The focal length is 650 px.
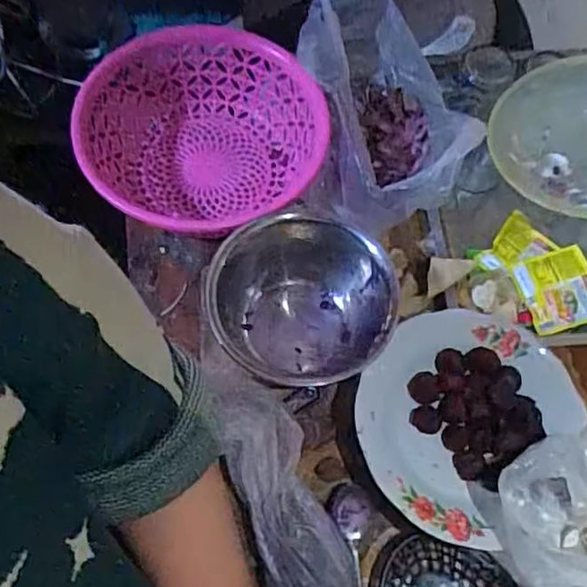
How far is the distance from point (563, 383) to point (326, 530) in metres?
0.252

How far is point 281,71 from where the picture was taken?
756 mm

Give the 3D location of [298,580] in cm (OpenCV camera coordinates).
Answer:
(0.4, 23.4, 52.0)

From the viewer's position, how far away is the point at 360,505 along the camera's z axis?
0.584 meters

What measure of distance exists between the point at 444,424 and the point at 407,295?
0.168 meters

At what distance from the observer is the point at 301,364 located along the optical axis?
2.162 feet

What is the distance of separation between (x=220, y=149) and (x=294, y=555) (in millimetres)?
488

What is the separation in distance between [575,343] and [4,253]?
22.87 inches

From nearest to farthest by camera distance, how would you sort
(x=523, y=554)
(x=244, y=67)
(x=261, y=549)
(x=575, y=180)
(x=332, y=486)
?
(x=523, y=554)
(x=261, y=549)
(x=332, y=486)
(x=575, y=180)
(x=244, y=67)

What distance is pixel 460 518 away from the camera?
0.539 metres

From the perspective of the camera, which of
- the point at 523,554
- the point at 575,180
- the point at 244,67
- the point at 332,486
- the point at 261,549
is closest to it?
the point at 523,554

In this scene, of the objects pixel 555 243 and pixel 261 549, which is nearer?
pixel 261 549

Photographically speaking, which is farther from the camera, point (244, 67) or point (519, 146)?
point (244, 67)

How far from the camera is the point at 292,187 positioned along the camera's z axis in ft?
2.433

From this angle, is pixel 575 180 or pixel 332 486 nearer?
pixel 332 486

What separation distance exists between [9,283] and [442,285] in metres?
0.471

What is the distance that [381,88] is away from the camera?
0.800m

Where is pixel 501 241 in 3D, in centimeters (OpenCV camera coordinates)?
(23.7, -5.9, 74.2)

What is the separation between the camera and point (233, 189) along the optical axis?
0.760 m

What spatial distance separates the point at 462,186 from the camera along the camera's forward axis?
78.2 cm

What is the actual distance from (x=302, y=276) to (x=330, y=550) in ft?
0.885

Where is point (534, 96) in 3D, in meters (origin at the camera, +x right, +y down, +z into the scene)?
(0.265, -0.216, 0.722)

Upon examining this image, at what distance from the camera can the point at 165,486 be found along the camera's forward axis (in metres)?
0.382
